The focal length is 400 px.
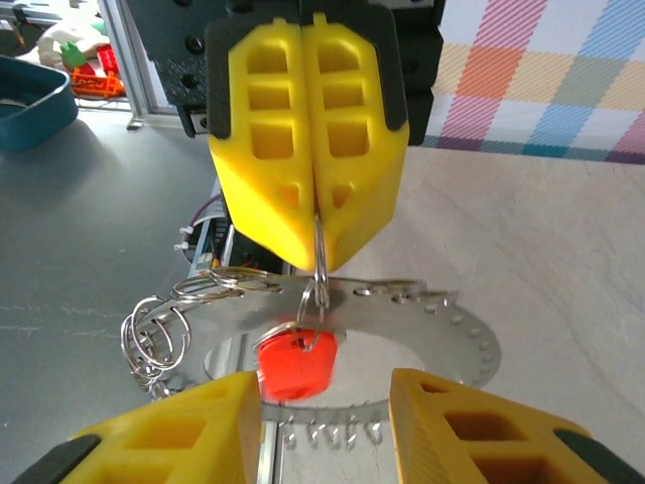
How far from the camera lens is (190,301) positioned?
0.109m

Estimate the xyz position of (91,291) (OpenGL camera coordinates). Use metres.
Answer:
(-0.275, -0.059, -0.477)

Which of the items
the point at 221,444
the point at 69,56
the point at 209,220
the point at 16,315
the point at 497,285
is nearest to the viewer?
the point at 221,444

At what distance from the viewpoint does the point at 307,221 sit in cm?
9.2

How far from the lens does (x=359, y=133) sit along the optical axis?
0.329 feet

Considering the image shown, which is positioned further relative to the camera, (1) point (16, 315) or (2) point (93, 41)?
(2) point (93, 41)

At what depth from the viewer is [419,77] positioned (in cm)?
14.9

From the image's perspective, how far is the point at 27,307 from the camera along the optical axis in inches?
18.00

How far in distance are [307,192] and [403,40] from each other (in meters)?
0.080

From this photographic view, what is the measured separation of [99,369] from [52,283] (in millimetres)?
138

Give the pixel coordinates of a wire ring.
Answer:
(319, 273)

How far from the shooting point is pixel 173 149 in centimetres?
65.7

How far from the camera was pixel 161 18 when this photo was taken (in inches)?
4.75

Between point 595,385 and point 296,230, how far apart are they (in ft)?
1.672

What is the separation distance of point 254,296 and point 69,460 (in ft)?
0.182

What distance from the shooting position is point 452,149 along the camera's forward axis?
2.364 ft

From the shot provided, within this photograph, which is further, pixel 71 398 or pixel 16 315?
pixel 16 315

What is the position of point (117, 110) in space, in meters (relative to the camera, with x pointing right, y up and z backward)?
(-0.363, 0.241, -0.713)
